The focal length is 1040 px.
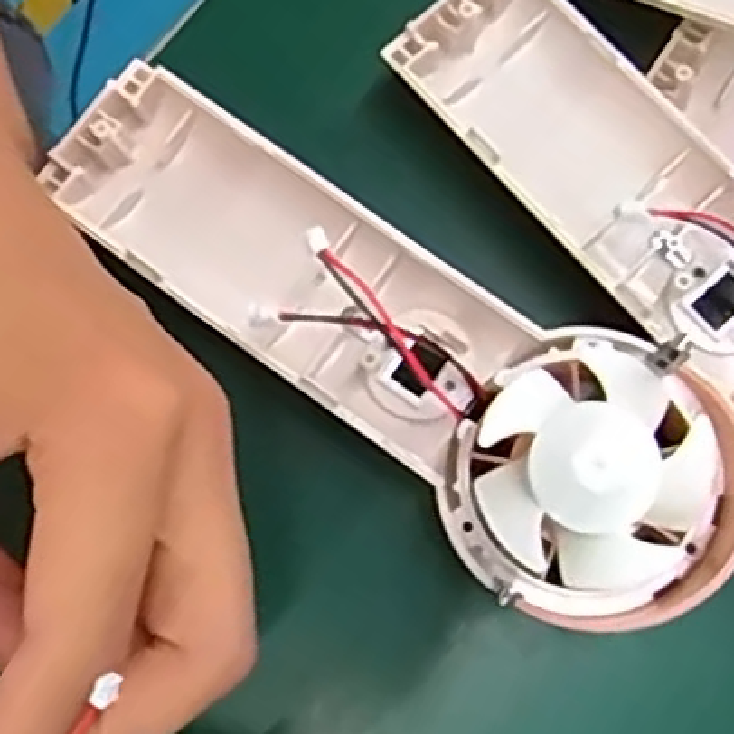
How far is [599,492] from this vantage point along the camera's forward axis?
0.206 meters

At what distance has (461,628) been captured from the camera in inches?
9.88

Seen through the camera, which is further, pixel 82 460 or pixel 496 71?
pixel 496 71

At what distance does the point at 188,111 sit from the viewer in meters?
0.252

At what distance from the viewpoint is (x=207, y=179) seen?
0.255 m

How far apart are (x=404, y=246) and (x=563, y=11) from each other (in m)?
0.071

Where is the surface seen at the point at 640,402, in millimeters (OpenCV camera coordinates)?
(57, 7, 214)

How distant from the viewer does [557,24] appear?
0.822ft

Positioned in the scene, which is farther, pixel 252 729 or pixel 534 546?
pixel 252 729

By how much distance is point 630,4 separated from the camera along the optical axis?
25.7 centimetres

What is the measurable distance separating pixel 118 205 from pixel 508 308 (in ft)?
0.326

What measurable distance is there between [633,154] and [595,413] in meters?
0.076

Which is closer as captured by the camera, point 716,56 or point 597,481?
point 597,481

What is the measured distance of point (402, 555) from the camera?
25.7 centimetres

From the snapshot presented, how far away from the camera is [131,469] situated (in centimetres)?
18.7

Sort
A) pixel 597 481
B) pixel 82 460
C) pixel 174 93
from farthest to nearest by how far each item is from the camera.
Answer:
pixel 174 93, pixel 597 481, pixel 82 460

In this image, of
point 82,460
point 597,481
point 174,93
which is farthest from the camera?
point 174,93

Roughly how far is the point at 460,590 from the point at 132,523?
0.095 metres

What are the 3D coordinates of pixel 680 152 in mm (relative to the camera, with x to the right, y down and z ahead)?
(75, -51, 244)

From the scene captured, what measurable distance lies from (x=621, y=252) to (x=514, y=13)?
65mm

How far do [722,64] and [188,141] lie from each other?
13.7cm

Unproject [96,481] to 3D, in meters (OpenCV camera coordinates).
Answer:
(-0.047, 0.020, 0.186)

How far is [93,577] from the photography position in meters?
0.185
